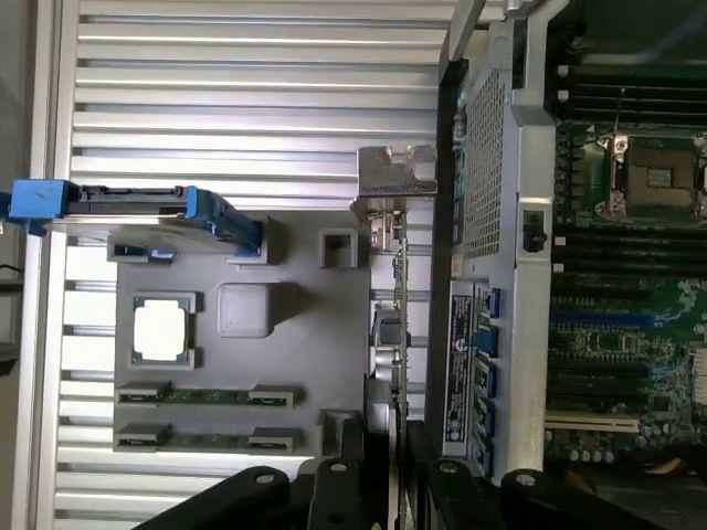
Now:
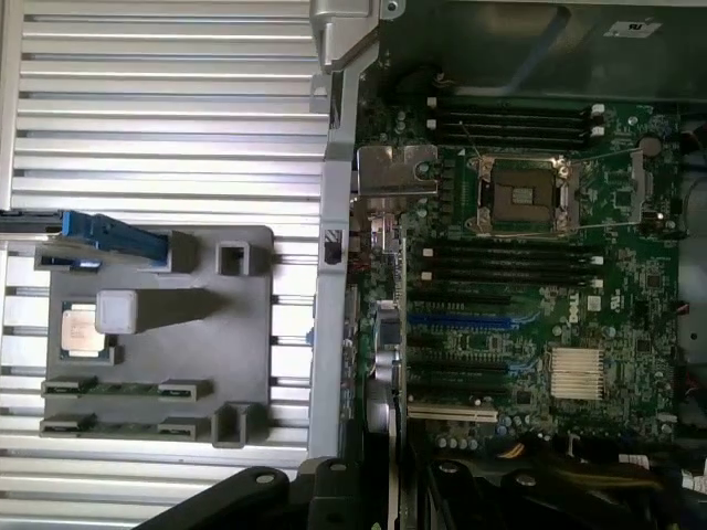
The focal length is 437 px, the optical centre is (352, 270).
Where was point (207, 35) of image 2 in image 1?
out of view
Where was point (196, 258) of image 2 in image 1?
[285, 248]
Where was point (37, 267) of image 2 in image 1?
[110, 258]
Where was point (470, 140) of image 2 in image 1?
[600, 115]
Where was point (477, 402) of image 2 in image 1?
[613, 409]
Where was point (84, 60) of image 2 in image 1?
[151, 23]
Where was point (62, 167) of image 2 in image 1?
[127, 144]
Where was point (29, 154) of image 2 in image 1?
[87, 130]
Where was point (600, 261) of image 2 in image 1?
out of view
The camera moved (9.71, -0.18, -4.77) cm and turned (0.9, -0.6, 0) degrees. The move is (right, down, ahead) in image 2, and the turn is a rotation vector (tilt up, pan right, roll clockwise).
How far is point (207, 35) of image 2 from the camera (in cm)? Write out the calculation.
In image 1: out of view, so can't triangulate
Depth by eye: about 43.6 cm
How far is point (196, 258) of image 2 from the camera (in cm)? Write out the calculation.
In image 1: (285, 248)
Lens distortion: small
Corrected for the turn = (285, 248) rotated by (-0.9, 0.6, 0) degrees = (290, 255)
Disparity in x = 290 - 196 = 94 px
Pixels from centre = 290 - 352 = -62 px
Depth = (focal length * move right - pixels from centre * move ahead) / disparity = (437 * 9.71 - (-62) * (-4.77)) / 94 = (4243.27 - 295.74) / 94 = 3947.53 / 94 = 42.0 cm
